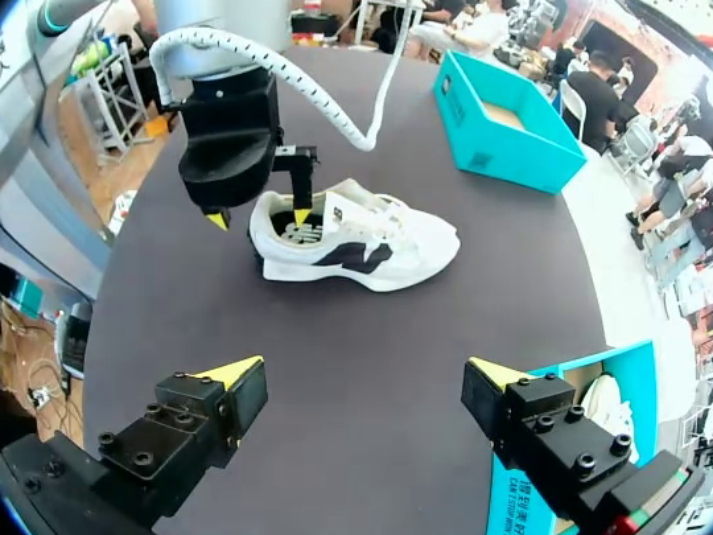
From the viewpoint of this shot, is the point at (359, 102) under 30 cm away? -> no
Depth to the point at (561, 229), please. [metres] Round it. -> 0.51 m
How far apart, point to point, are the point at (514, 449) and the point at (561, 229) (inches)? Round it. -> 25 in
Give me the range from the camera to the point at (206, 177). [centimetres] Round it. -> 16 cm
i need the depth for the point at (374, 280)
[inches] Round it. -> 15 in
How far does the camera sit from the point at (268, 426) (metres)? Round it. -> 0.30 m
